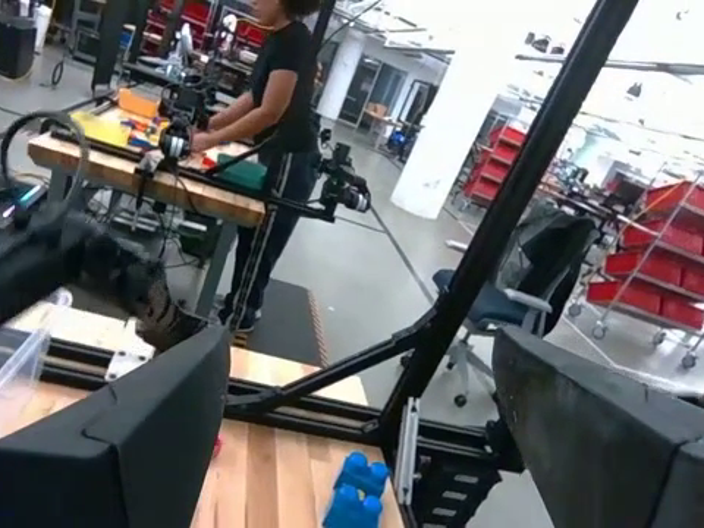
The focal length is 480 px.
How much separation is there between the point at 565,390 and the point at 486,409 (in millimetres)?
2906

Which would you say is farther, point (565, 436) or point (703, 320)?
point (703, 320)

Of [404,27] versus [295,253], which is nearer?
[295,253]

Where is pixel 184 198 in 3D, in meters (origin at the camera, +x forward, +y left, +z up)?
(1.598, 0.578, 0.224)

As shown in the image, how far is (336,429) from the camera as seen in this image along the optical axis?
757 mm

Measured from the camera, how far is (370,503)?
596 millimetres

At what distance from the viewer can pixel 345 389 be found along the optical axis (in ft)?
2.84

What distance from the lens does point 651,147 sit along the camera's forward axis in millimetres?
4538

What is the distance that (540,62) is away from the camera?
526.5 cm

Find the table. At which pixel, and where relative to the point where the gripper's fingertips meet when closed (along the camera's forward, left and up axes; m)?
[214,197], offset (1.518, 0.482, 0.252)

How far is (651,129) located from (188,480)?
17.458 feet

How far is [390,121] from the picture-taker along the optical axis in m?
5.38

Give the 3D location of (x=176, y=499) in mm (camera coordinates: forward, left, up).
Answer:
(74, 28, -38)

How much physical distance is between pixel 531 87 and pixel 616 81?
95.7 centimetres

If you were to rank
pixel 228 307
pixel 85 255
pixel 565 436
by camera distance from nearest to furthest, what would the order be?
1. pixel 565 436
2. pixel 85 255
3. pixel 228 307

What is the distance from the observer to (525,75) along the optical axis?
17.550 feet

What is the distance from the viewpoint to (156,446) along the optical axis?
0.07m

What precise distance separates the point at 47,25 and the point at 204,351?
6.37m
